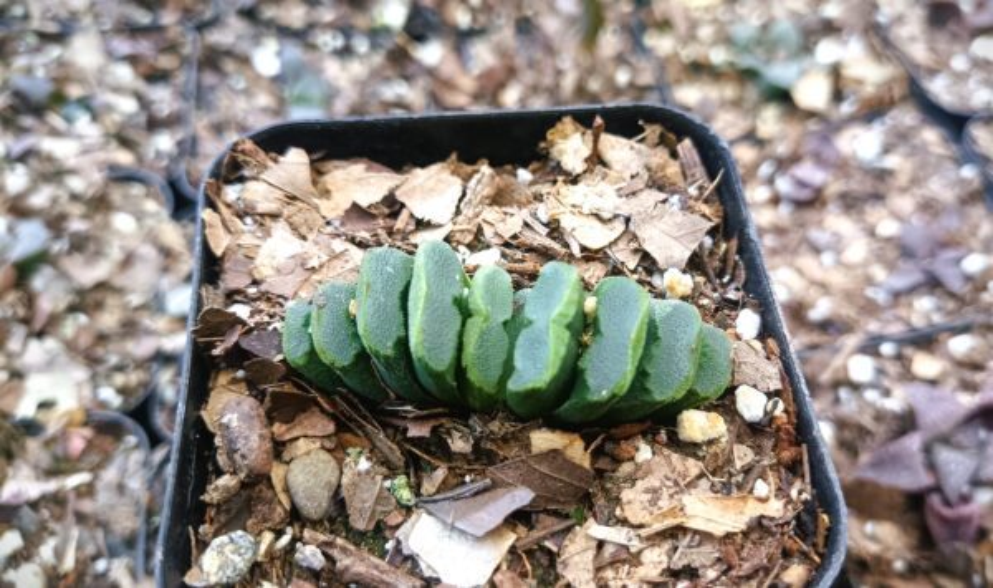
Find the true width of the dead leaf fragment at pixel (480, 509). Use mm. 5
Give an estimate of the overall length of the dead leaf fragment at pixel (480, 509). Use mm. 15
